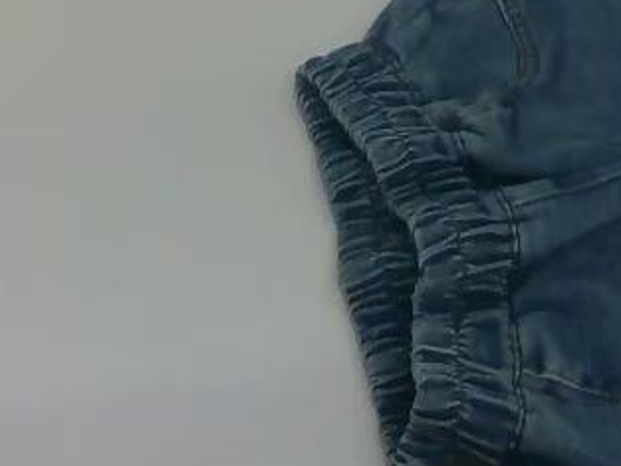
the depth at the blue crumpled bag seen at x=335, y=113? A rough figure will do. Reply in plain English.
I don't see any blue crumpled bag in this image.
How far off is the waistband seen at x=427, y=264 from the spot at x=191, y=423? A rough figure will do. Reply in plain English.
Somewhere around 12 centimeters.
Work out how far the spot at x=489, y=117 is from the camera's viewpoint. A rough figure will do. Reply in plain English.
Close to 56 centimeters.
